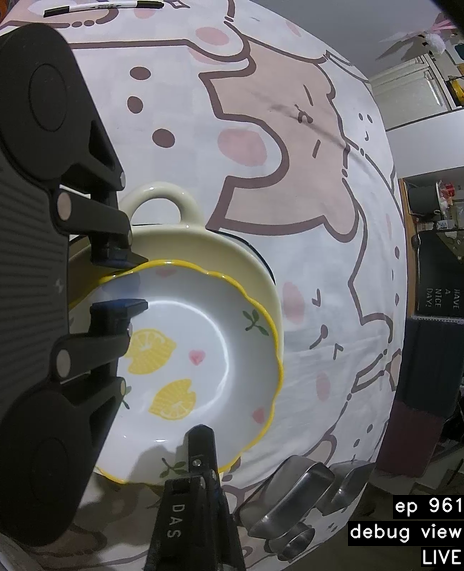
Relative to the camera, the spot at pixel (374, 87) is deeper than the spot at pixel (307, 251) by one thousand two hundred one millimetres.
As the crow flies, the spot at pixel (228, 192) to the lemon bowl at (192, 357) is one hundred fifty-four millimetres.
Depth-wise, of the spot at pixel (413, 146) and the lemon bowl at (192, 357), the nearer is the lemon bowl at (192, 357).
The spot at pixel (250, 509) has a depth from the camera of two hundred forty-six millimetres.
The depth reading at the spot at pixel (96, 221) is seventy-seven millimetres.
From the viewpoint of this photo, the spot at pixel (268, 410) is one hundred seventy-four millimetres away.
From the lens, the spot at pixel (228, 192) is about two hundred forty-three millimetres away.
